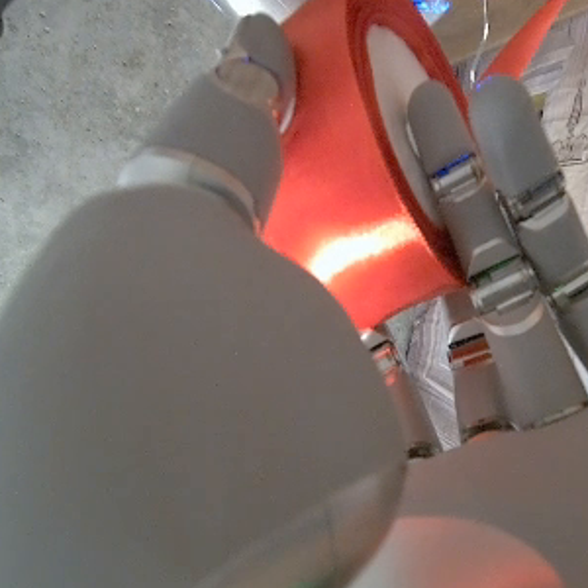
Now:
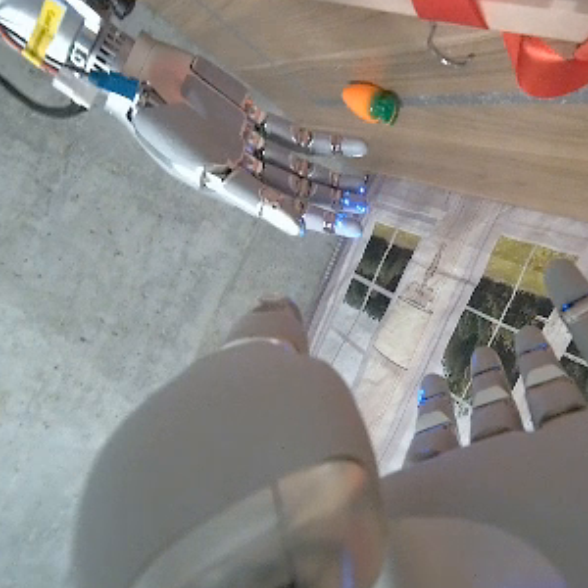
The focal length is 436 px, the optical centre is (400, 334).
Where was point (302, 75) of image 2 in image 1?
out of view
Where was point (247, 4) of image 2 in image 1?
out of view
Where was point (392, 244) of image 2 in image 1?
hidden
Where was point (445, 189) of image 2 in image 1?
[564, 18]
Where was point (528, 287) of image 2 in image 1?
out of view
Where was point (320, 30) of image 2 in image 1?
out of view
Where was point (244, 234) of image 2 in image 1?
hidden
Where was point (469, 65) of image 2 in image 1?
out of view
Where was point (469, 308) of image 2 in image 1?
out of view
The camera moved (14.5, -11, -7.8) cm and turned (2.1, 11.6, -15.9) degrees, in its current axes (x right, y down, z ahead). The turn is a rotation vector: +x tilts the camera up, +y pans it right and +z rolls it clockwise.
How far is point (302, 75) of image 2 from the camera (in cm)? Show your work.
Match in image 1: out of view, so can't triangulate
Estimated depth ~ 68.4 cm
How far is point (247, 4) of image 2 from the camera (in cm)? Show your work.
Match in image 1: out of view, so can't triangulate
Estimated depth ~ 55.5 cm
